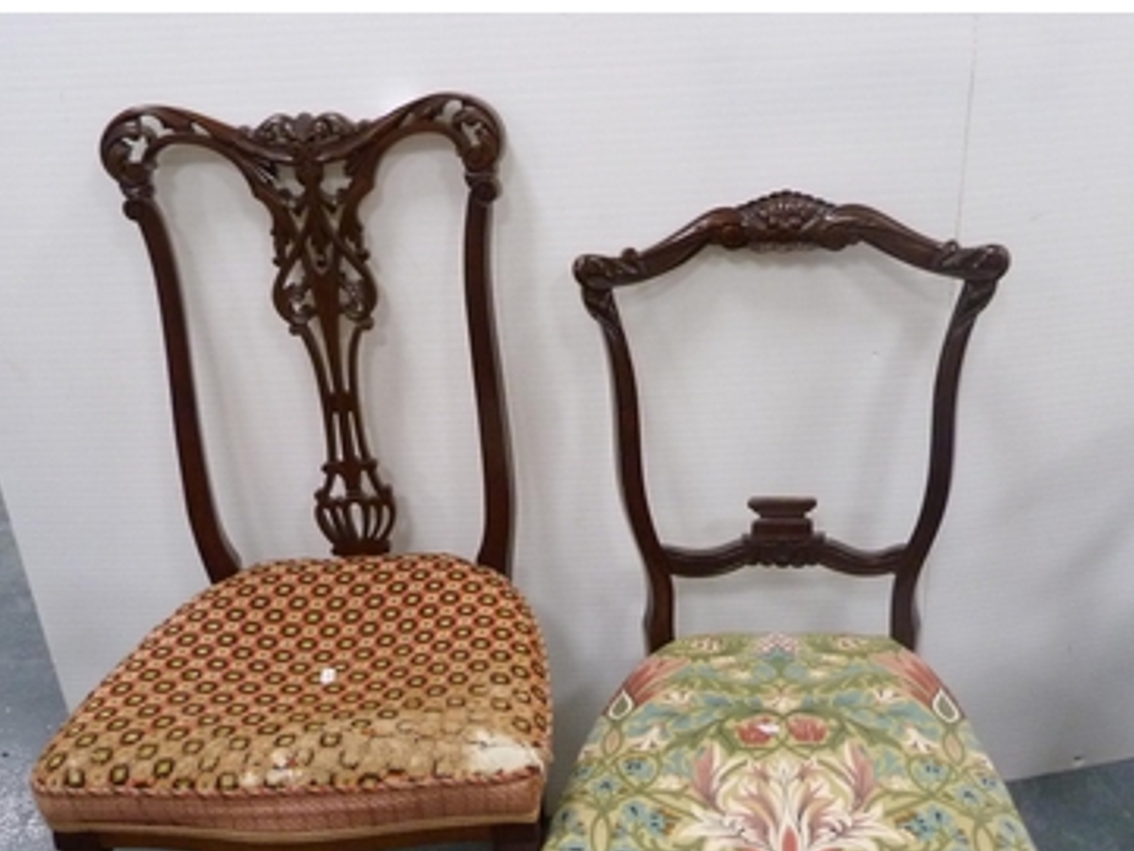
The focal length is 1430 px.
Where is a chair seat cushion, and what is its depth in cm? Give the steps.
Pixel: (315, 708)
Edge pixels: (39, 764), (541, 670)
Span in pixels = √((541 − 39)² + (764 − 670)²) = 511 px
Real span ≈ 46.1 cm
Depth = focal length × real span / span in pixels = 1430 × 46.1 / 511 = 129.0 cm
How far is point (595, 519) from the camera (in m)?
1.63
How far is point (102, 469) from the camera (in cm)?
161.8
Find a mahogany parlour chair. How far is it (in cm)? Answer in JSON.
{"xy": [325, 632], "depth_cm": 141.6}
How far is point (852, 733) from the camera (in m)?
1.31
